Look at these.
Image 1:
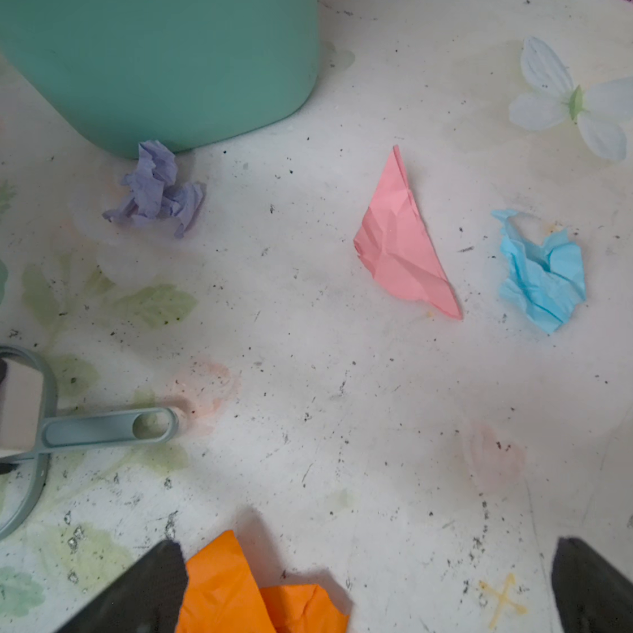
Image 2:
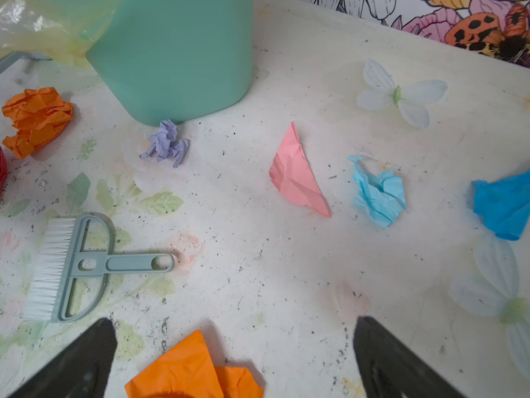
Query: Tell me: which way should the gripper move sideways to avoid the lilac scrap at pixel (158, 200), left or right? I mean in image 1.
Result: Right.
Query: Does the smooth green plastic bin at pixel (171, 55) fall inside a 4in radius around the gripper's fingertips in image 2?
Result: No.
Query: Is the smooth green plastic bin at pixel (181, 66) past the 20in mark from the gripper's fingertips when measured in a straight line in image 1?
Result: No.
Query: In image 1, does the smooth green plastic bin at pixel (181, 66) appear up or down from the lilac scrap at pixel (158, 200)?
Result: Up.
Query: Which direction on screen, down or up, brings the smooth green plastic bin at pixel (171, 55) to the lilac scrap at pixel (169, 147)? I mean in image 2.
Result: Down.
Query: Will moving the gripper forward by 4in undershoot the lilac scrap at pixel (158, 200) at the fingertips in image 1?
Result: Yes.
